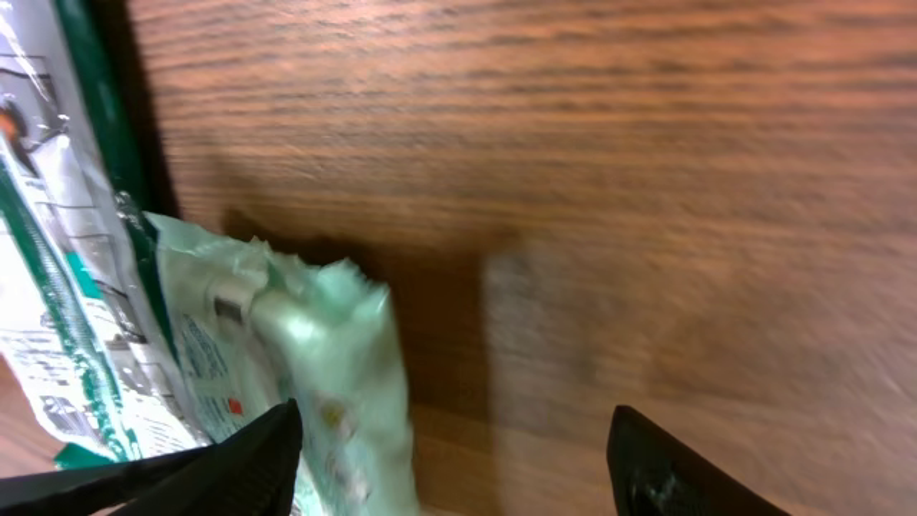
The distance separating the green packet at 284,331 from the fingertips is 4.1 cm.
